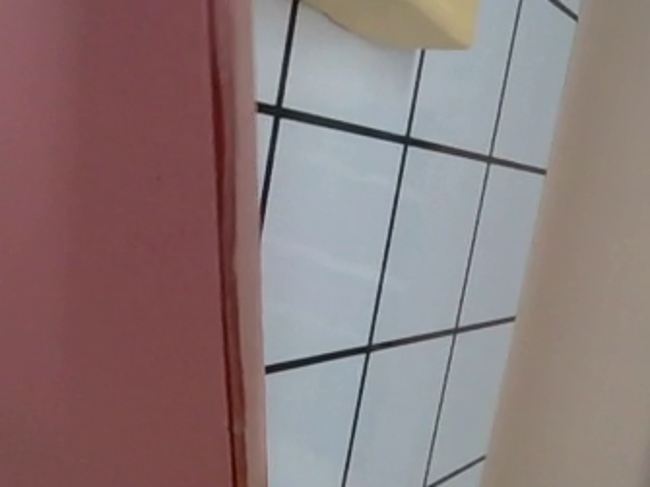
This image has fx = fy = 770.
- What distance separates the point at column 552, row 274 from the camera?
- 21.8 inches
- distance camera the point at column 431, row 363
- 17.3 inches
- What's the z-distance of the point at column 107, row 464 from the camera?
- 4.9 inches
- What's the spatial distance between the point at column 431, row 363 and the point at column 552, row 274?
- 6.2 inches
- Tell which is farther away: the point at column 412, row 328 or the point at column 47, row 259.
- the point at column 412, row 328
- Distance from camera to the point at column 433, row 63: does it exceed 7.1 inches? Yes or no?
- yes
